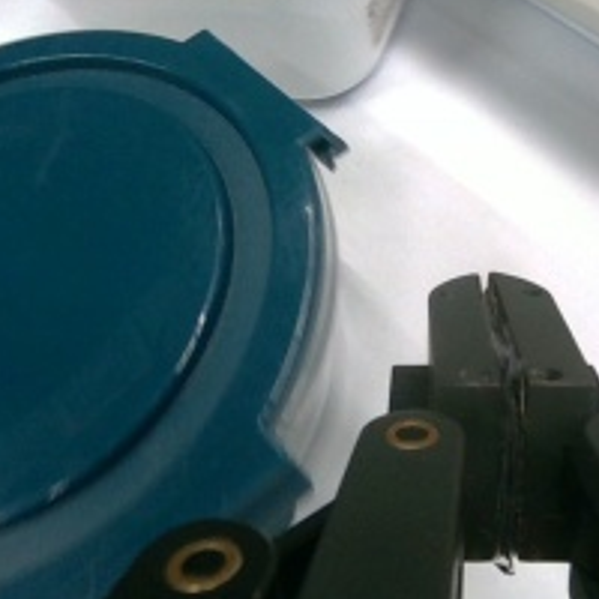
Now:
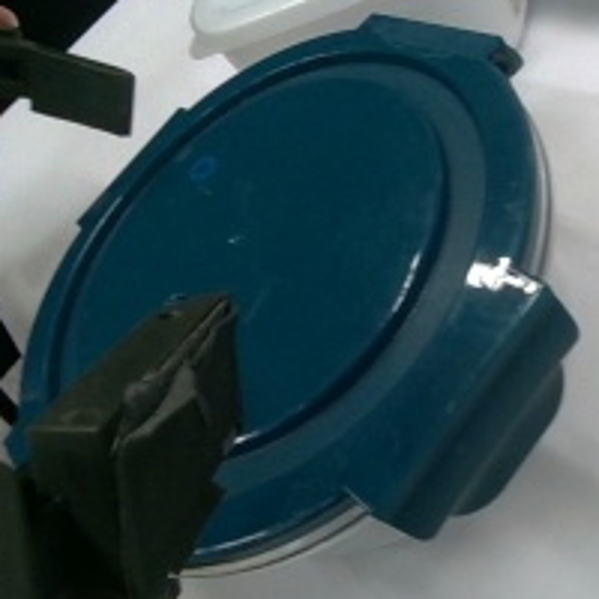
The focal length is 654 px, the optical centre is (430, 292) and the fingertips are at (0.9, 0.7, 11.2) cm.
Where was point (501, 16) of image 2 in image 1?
[358, 46]
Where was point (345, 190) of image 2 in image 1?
[114, 255]
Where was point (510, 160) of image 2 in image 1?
[283, 315]
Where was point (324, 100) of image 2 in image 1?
[124, 123]
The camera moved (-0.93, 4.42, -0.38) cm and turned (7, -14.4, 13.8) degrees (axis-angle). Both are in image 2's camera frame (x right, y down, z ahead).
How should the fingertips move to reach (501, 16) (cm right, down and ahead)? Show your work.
Same point in image 1: (358, 46)
Lens distortion: small
Without the rotation = (358, 46) rotated by (-7, 14.4, -13.8) degrees = (476, 138)
Parallax in y = 138 - 16 = 122 px
Pixels from centre = 138 - 292 = -154 px
Depth = (focal length · move down - pixels from centre · move ahead) / parallax = (654 · 4.42 - (-154) · (-0.38)) / 122 = (2890.68 - 58.52) / 122 = 2832.16 / 122 = 23.2 cm
Right of the camera = (x - centre x) · depth / focal length = (501 - 430) · 23.2 / 654 = 2.5 cm
Down from the camera = (y - centre y) · depth / focal length = (16 - 292) · 23.2 / 654 = -9.8 cm
From the fingertips = (right, down, depth) - fingertips = (2.5, -9.8, 23.2) - (0.9, 0.7, 11.2) = (1.6, -10.5, 12.0) cm
Between the fingers? no
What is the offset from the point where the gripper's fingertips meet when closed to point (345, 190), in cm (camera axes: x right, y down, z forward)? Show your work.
Same point in image 1: (114, 255)
Lens distortion: small
Without the rotation = (114, 255) rotated by (-7, 14.4, -13.8) degrees = (305, 386)
Parallax in y = 386 - 190 = 196 px
Pixels from centre = 386 - 292 = 94 px
Depth = (focal length · move down - pixels from centre · move ahead) / parallax = (654 · 4.42 - 94 · (-0.38)) / 196 = (2890.68 - (-35.72)) / 196 = 2926.4 / 196 = 14.9 cm
Right of the camera = (x - centre x) · depth / focal length = (345 - 430) · 14.9 / 654 = -1.9 cm
Down from the camera = (y - centre y) · depth / focal length = (190 - 292) · 14.9 / 654 = -2.3 cm
From the fingertips = (right, down, depth) - fingertips = (-1.9, -2.3, 14.9) - (0.9, 0.7, 11.2) = (-2.8, -3.0, 3.7) cm
Between the fingers? no
